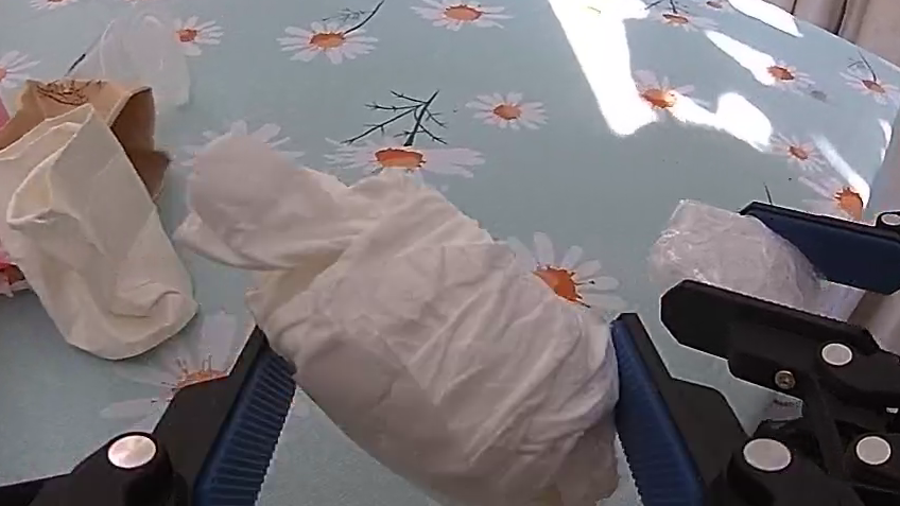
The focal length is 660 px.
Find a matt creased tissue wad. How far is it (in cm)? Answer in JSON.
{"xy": [415, 327], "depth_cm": 9.3}
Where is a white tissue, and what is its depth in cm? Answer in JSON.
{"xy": [73, 212], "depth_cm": 17.0}
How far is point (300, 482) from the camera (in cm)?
17.2
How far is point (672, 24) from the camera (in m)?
0.486
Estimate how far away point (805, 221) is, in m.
0.166
